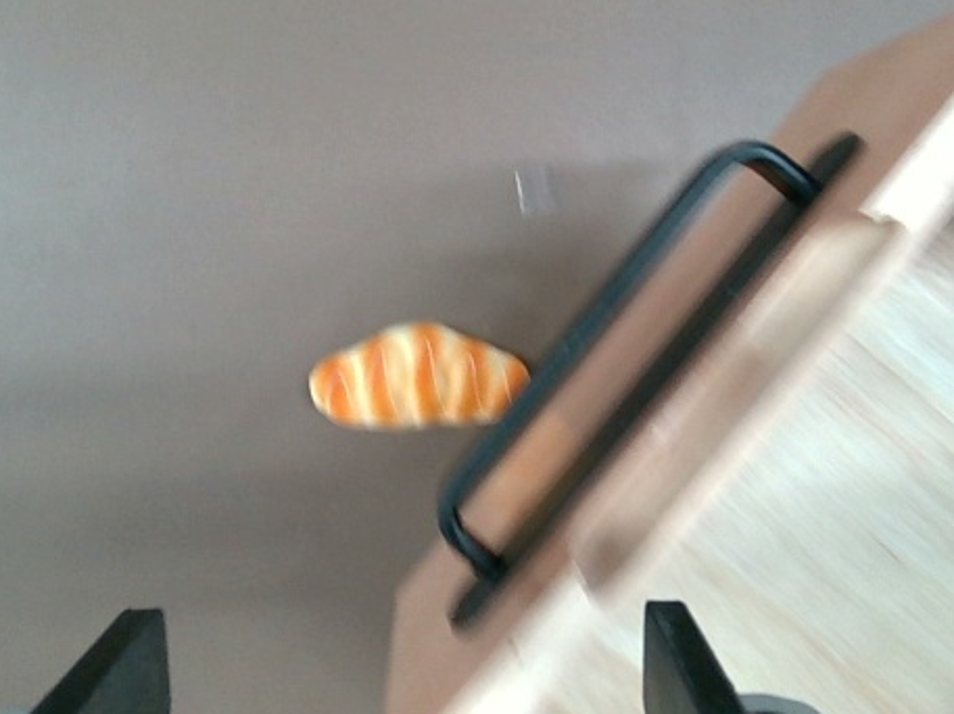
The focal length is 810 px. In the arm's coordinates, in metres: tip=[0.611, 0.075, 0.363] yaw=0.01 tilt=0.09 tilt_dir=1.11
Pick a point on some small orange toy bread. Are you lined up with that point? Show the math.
Small orange toy bread: at (410, 376)
Spot straight below the gripper: (416, 359)
Gap right in the image ≈ -0.004 m
Gap up in the image ≈ -0.011 m
Image right, in the arm's axes = (cos(yaw), sin(yaw)) = (cos(0.01), sin(0.01)) = (1.000, 0.010)
Image up, in the arm's axes = (-sin(yaw), cos(yaw)) = (-0.010, 1.000)
Move = gap right × image right + gap up × image up = -0.004 × (1.000, 0.010) + (-0.011) × (-0.010, 1.000) = (-0.004, -0.011) m
Goal = tip + move = (0.611, 0.075) + (-0.004, -0.011) = (0.607, 0.064) m
Length of the move = √((-0.004)² + (-0.011)²) = 0.012 m
Lined up (within 0.02 m)? 0.012 < 0.02, so yes
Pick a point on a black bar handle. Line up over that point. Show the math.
Black bar handle: at (800, 184)
Spot straight below the gripper: (416, 359)
Gap right in the image ≈ 0.124 m
Gap up in the image ≈ 0.085 m
Image right, in the arm's axes = (cos(yaw), sin(yaw)) = (cos(0.01), sin(0.01)) = (1.000, 0.010)
Image up, in the arm's axes = (-sin(yaw), cos(yaw)) = (-0.010, 1.000)
Move = gap right × image right + gap up × image up = 0.124 × (1.000, 0.010) + 0.085 × (-0.010, 1.000) = (0.123, 0.086) m
Goal = tip + move = (0.611, 0.075) + (0.123, 0.086) = (0.734, 0.161) m
Length of the move = √(0.123² + 0.086²) = 0.150 m
Lined up before moving (within 0.02 m)? 0.150 ≥ 0.02, so no
